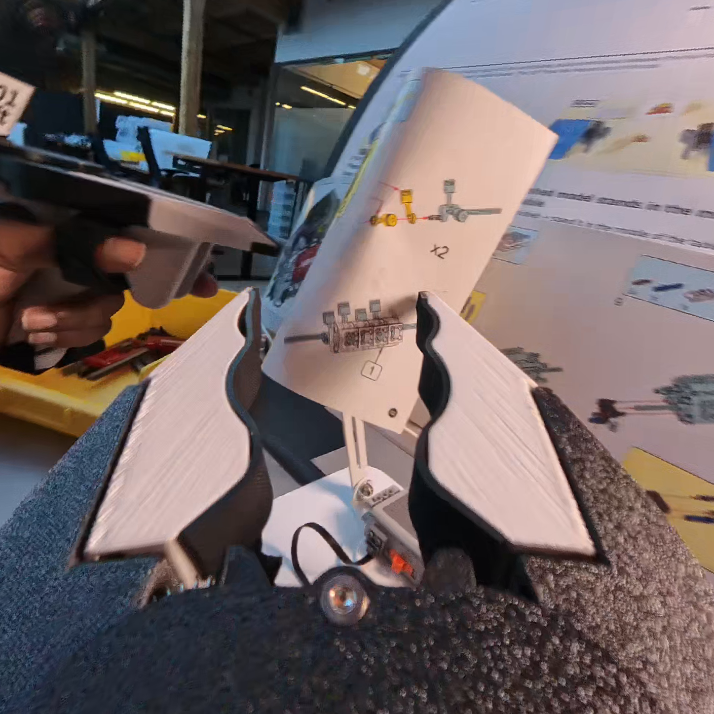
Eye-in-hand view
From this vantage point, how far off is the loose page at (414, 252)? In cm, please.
The depth is 14.4 cm.
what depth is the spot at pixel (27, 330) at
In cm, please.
20.2 cm.
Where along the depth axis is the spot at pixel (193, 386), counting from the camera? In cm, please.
Somewhere near 9.1 cm.
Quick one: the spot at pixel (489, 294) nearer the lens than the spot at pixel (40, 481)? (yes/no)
yes
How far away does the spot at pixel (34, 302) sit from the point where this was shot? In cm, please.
It's 21.5 cm away.
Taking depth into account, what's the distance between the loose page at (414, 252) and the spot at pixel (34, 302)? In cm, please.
Around 20.9 cm.
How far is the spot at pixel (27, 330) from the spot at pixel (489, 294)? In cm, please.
That's roughly 24.2 cm.
